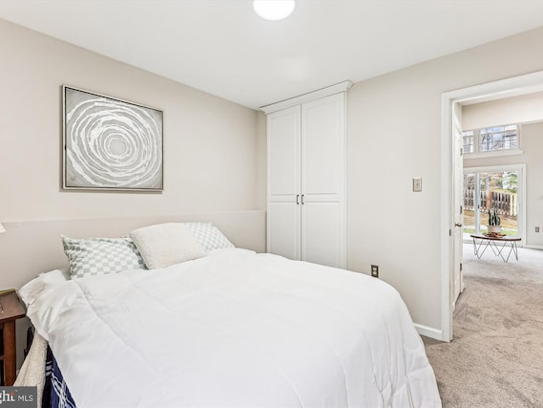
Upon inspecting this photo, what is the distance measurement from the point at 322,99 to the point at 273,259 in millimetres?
1850

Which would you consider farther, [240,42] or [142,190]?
[142,190]

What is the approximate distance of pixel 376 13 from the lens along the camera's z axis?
1.77 meters

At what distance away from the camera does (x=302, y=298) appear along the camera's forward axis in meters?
1.35

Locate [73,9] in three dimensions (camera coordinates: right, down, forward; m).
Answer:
(-1.24, -1.22, 1.77)

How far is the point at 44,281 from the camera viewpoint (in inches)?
65.1

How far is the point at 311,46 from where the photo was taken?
2145 millimetres

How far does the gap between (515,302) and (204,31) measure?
164 inches

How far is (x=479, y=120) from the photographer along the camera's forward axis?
3.63 metres

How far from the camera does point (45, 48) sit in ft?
6.71

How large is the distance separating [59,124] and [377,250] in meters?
2.87

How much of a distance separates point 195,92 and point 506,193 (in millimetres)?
7815

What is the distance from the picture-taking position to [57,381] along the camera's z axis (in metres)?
1.23

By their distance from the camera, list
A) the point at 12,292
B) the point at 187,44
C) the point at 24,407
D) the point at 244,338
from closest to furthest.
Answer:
the point at 244,338, the point at 24,407, the point at 12,292, the point at 187,44

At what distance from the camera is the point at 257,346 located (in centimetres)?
93

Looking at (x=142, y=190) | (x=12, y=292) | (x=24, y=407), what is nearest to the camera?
(x=24, y=407)

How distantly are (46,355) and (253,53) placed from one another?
7.71 feet

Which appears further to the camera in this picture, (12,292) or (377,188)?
(377,188)

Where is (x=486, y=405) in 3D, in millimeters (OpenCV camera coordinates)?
(1228, 1152, 1565)

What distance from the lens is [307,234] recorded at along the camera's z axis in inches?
125

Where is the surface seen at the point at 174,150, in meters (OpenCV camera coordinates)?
(-0.97, -0.54, 2.80)

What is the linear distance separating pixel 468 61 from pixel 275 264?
2.20 meters

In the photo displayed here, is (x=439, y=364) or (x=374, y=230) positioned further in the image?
(x=374, y=230)
